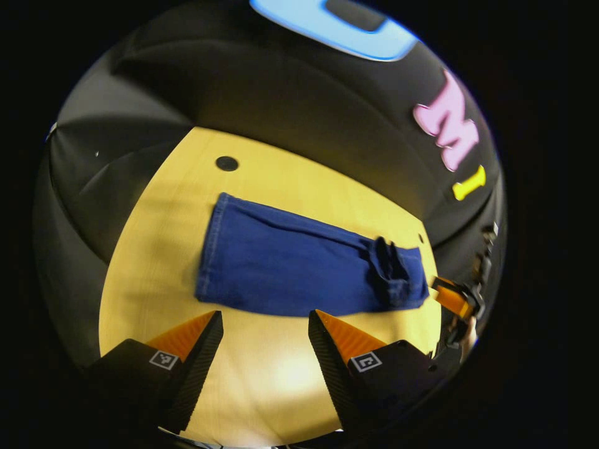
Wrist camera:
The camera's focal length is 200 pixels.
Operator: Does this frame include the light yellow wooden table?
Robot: yes
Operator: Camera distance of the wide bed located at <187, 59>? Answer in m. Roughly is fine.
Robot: The camera can't see the wide bed from here.
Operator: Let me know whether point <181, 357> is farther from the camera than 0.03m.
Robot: yes
